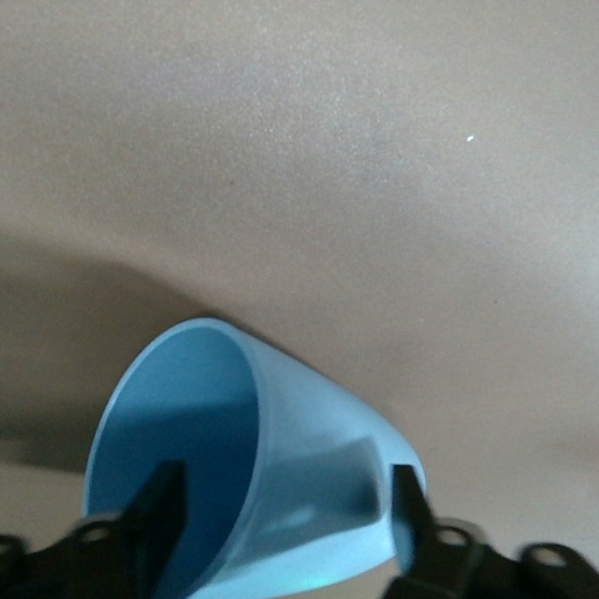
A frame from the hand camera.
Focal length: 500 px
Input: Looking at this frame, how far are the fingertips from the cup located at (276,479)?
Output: 5.1 cm.
